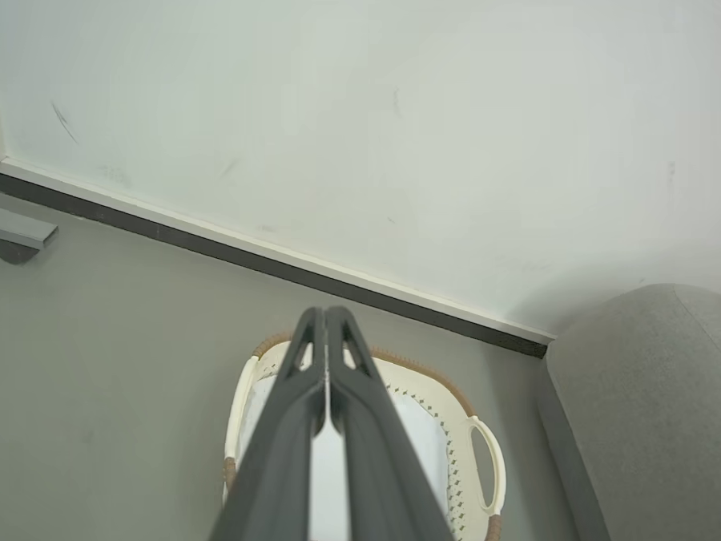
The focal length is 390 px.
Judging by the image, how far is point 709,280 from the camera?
0.78m

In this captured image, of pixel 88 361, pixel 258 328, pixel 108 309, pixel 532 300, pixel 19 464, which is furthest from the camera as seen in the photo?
pixel 532 300

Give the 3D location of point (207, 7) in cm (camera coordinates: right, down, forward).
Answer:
(-19.5, -33.8, 49.0)

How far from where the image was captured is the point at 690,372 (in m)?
0.52

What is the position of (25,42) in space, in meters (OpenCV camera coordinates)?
(-0.472, -0.325, 0.500)

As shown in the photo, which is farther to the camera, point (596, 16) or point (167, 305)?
point (167, 305)

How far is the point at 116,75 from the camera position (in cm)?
53.4

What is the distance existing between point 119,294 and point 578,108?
73.9cm

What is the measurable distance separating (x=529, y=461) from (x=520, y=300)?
0.30 meters

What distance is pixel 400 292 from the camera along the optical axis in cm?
78.8

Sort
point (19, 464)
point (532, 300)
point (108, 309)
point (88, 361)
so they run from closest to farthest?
point (19, 464), point (88, 361), point (108, 309), point (532, 300)

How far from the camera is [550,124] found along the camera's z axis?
1.957 feet

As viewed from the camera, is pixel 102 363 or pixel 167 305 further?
pixel 167 305

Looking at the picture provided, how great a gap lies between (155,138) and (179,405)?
41.1 cm

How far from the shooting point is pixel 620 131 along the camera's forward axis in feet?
1.97

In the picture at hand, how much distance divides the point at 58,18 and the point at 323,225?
1.579 ft

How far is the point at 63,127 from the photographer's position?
1.887 feet

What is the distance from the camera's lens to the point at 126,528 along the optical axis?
0.39m

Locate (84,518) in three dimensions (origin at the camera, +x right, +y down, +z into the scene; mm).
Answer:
(-297, 270, 374)

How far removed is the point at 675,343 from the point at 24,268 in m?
0.95

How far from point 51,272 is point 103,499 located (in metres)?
0.37

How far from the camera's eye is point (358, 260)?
749mm

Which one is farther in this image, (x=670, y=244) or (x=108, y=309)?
(x=670, y=244)
